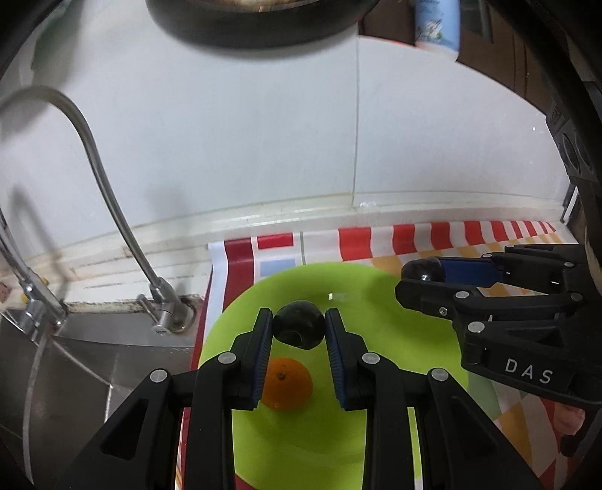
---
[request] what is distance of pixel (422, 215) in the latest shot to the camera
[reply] The depth is 0.276 metres.
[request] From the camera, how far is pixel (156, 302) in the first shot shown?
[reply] It's roughly 0.199 metres from the lens.
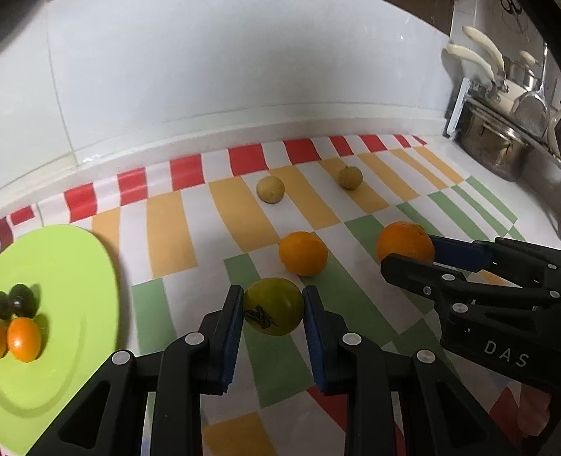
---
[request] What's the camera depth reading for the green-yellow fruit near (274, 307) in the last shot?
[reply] 0.107 metres.
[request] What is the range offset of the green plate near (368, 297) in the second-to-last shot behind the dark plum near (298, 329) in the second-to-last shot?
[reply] About 0.102 metres further away.
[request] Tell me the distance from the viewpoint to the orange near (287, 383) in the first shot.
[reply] Close to 0.132 metres.
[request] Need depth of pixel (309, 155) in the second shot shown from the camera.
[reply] Somewhere near 0.317 metres.
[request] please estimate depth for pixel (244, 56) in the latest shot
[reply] It's about 0.229 metres away.
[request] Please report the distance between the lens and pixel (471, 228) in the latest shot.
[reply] It's about 0.247 metres away.
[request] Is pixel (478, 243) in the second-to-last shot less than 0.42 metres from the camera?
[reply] yes
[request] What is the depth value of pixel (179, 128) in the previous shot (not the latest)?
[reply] About 0.184 metres from the camera.
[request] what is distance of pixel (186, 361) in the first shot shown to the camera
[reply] Estimated at 0.199 metres.
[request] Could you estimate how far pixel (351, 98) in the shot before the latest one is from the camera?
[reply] Somewhere near 0.188 metres.
